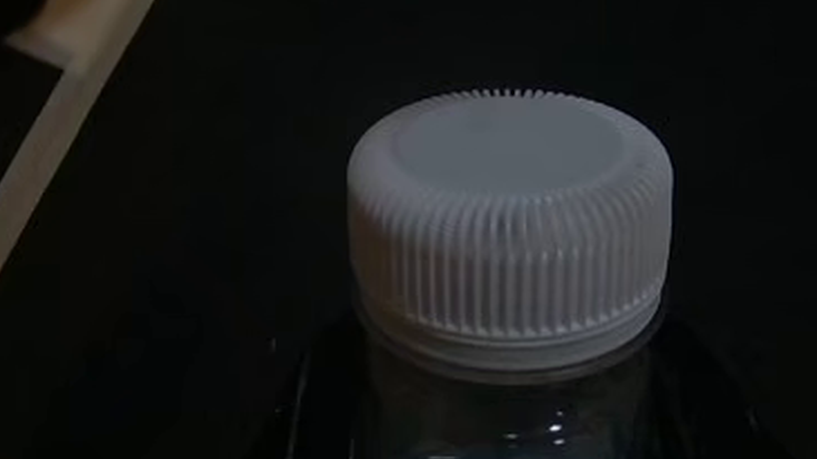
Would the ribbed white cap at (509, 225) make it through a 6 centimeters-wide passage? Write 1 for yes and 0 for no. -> 1
